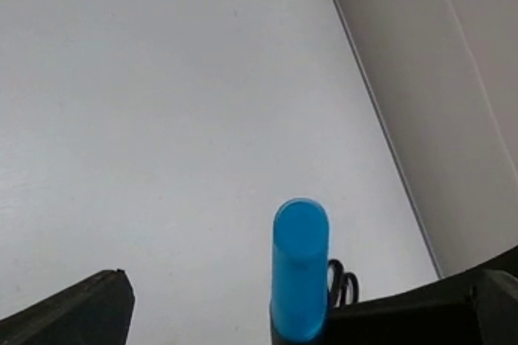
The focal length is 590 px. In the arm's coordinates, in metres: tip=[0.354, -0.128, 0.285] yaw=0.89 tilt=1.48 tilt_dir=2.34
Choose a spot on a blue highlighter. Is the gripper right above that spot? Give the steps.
Blue highlighter: at (299, 237)
Spot straight below the gripper: (290, 284)
Error right in the picture ≈ -0.001 m
Error up in the picture ≈ 0.012 m
Picture right, in the arm's axes = (cos(yaw), sin(yaw)) = (cos(0.89), sin(0.89)) = (0.629, 0.777)
Picture up, in the arm's axes = (-sin(yaw), cos(yaw)) = (-0.777, 0.629)
Move = error right × picture right + error up × picture up = -0.001 × (0.629, 0.777) + 0.012 × (-0.777, 0.629) = (-0.010, 0.007) m
Goal = tip + move = (0.354, -0.128) + (-0.010, 0.007) = (0.344, -0.121) m
Distance to move = √((-0.010)² + 0.007²) = 0.012 m
Lined up (within 0.02 m)? 0.012 < 0.02, so yes
